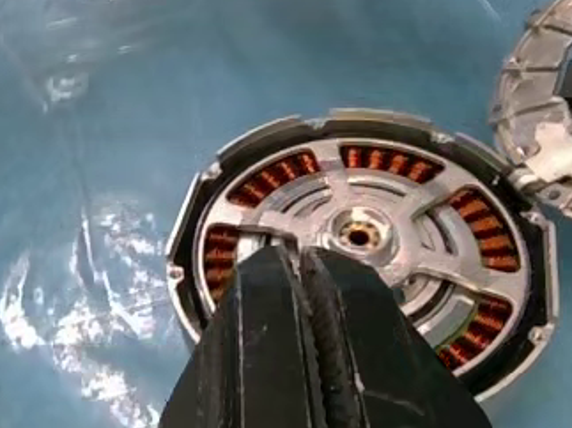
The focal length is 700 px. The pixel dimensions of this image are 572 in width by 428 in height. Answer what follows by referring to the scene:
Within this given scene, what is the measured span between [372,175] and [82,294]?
9.3 centimetres

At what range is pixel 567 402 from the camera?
0.190 metres

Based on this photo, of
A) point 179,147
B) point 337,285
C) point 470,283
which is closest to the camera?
point 337,285

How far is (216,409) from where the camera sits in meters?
0.067

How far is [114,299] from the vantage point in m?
0.207

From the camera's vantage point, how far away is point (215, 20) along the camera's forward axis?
29.9cm

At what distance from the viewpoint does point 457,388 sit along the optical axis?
72mm

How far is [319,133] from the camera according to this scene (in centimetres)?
19.4

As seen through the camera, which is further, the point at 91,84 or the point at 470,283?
the point at 91,84

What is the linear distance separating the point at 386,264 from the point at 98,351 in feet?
0.283

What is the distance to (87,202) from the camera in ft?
0.760

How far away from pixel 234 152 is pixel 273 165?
1.1 cm

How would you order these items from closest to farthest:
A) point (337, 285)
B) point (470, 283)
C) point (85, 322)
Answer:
point (337, 285) < point (470, 283) < point (85, 322)

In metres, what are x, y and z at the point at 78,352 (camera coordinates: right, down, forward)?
(-0.059, 0.040, 0.196)

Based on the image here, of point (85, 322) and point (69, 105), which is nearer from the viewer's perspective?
point (85, 322)

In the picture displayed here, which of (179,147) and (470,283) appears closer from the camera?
(470,283)

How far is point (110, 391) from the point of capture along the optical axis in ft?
0.620

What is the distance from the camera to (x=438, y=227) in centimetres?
17.7

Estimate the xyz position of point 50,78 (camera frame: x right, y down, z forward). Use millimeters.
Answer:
(-95, -54, 275)

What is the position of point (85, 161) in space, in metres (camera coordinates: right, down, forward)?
(-0.071, -0.018, 0.244)

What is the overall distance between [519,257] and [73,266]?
129 millimetres

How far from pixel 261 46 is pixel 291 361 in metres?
0.230

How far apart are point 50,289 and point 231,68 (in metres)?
0.117
